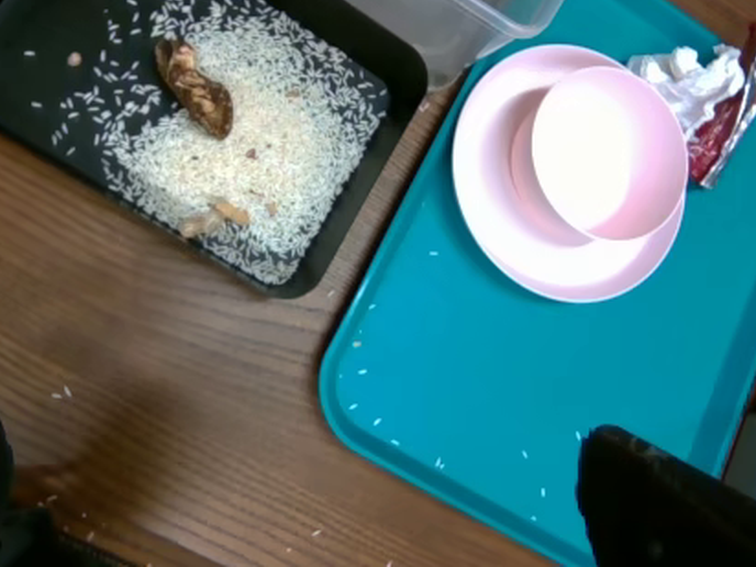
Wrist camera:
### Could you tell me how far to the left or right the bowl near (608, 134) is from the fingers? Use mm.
Should be 227 millimetres to the right.

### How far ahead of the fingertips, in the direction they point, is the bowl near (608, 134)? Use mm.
352 millimetres.

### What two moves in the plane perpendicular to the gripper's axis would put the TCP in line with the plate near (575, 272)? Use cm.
You'd move 19.6 centimetres to the right and 13.4 centimetres down.

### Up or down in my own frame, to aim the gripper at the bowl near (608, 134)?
In the gripper's frame, pointing straight at the bowl near (608, 134) requires the gripper to move down.

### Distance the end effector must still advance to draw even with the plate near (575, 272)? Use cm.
29.6 centimetres along the approach axis.

